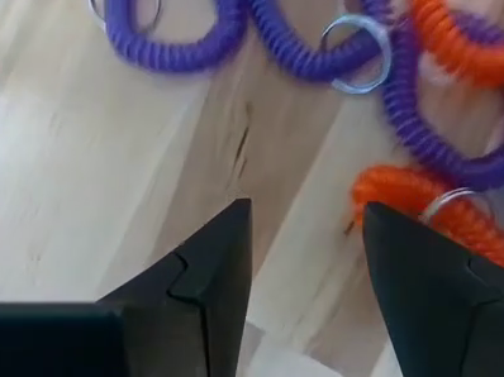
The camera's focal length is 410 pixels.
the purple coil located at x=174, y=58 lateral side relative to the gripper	left
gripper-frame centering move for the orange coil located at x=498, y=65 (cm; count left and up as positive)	(-5.0, 4.1)
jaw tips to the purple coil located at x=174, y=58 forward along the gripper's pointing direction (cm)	3.4
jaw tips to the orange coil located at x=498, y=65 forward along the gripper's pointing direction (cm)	1.1
